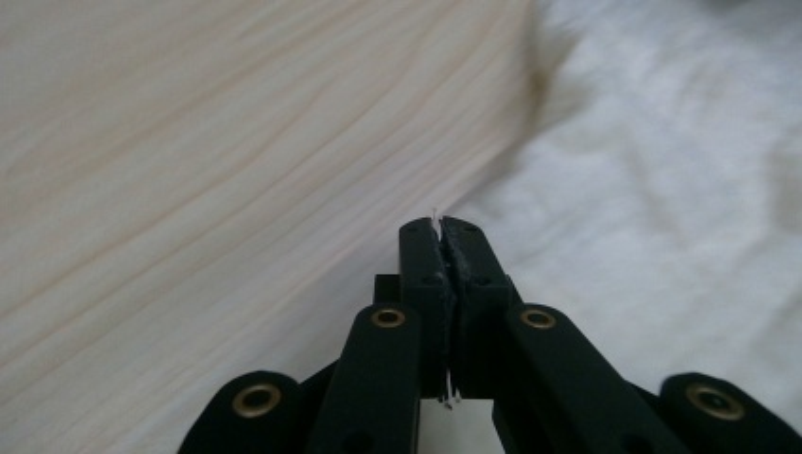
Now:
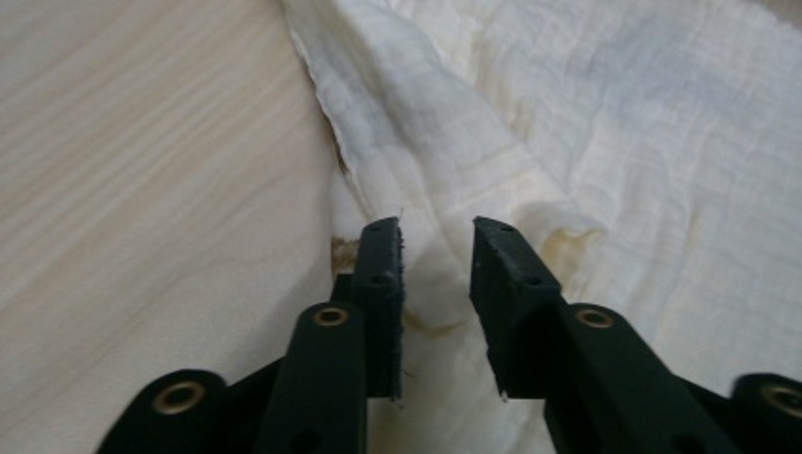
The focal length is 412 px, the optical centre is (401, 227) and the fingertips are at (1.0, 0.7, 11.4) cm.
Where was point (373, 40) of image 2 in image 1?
[709, 145]
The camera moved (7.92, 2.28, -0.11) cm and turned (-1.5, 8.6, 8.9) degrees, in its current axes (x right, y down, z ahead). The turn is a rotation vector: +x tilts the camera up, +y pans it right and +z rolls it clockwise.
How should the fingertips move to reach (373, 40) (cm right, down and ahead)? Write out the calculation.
In image 1: (709, 145)
Lens distortion: small
Corrected for the turn = (709, 145) rotated by (1.5, -8.6, -8.9) degrees = (608, 103)
Shift in x = 608 - 373 = 235 px
Pixels from centre = 608 - 401 = 207 px
Depth = (focal length * move right - pixels from centre * move ahead) / shift = (412 * 7.92 - 207 * (-0.11)) / 235 = (3263.04 - (-22.77)) / 235 = 3285.81 / 235 = 14.0 cm
Right of the camera = (x - centre x) * depth / focal length = (373 - 401) * 14.0 / 412 = -1.0 cm
Down from the camera = (y - centre y) * depth / focal length = (40 - 227) * 14.0 / 412 = -6.4 cm
From the fingertips = (right, down, depth) - fingertips = (-1.0, -6.4, 14.0) - (1.0, 0.7, 11.4) = (-2.0, -7.1, 2.6) cm
Between the fingers? no
